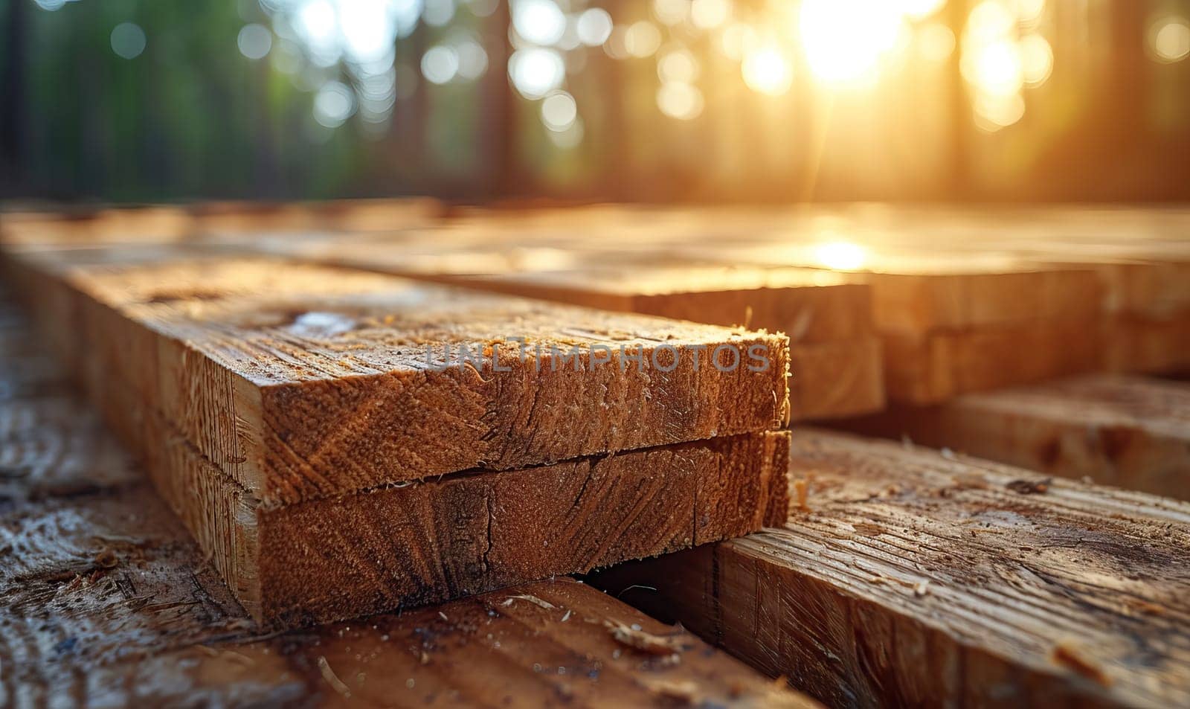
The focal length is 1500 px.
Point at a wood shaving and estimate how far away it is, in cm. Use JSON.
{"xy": [648, 639], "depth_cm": 35.8}
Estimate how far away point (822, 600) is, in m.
0.38
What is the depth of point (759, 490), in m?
0.42
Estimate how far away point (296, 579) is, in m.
0.37
